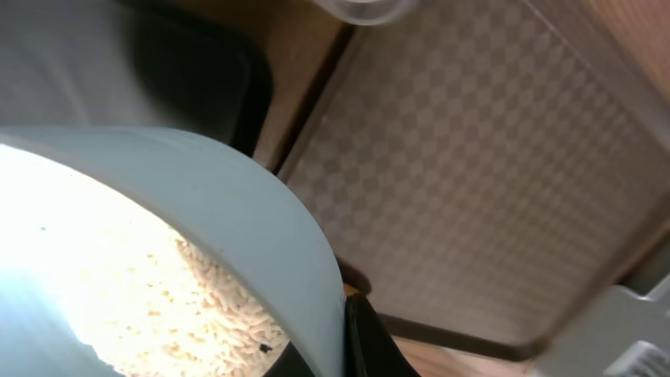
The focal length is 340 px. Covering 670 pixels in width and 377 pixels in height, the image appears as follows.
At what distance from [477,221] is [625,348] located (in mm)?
274

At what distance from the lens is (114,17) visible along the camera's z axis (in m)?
0.172

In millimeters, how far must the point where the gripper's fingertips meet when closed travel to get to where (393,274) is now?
221

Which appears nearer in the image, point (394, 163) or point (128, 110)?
point (128, 110)

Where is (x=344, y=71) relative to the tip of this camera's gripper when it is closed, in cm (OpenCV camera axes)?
(0.5, -10.9, 12.3)

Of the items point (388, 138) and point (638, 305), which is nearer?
point (388, 138)

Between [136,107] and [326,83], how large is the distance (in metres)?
0.112

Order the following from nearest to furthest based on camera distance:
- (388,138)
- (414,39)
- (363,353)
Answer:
(363,353), (414,39), (388,138)

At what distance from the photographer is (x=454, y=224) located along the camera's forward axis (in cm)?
30.2

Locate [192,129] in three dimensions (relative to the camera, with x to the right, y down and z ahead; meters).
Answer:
(-0.088, -0.036, 0.206)

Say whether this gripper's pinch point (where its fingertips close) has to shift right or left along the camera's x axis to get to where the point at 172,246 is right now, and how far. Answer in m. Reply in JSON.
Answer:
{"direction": "left", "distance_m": 0.045}

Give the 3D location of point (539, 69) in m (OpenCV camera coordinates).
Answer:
(0.155, -0.092, 0.259)

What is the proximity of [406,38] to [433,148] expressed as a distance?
84 mm

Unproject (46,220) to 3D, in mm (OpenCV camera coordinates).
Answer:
(-78, 8, 90)

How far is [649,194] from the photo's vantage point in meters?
0.367

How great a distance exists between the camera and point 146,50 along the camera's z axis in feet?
0.598

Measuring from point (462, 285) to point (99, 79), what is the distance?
336 millimetres

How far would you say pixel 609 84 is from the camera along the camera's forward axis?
28.4 cm

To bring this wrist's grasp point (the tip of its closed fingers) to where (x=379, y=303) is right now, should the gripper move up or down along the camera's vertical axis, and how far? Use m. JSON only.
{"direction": "down", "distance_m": 0.073}

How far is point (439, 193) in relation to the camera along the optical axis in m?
0.282

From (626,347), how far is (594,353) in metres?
0.035

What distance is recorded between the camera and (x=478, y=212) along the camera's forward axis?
303 millimetres

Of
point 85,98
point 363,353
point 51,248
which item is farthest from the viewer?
point 85,98

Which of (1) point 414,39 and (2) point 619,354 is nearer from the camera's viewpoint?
(1) point 414,39

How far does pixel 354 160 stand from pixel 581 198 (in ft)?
0.819

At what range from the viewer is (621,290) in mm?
414

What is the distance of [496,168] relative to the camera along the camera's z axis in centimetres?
28.8
